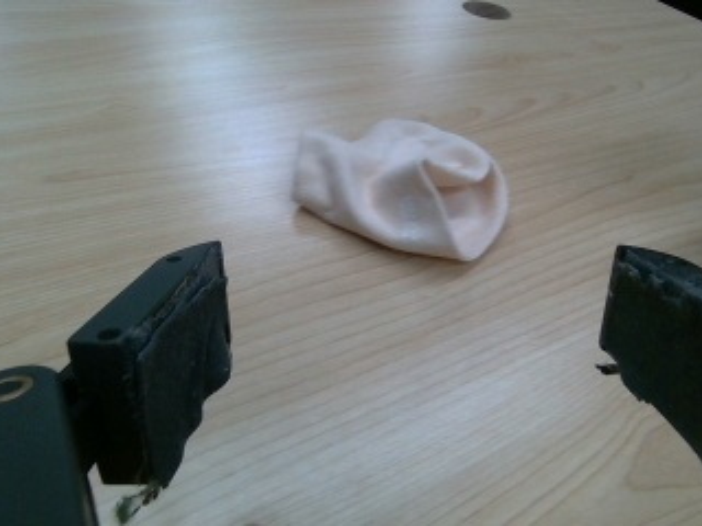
farther from camera: the surface at [20, 75] or the surface at [477, 246]? -> the surface at [20, 75]
Guess how far the surface at [281, 169] is from the lens. -> 25 cm
distance camera the surface at [615, 101] -> 35 cm
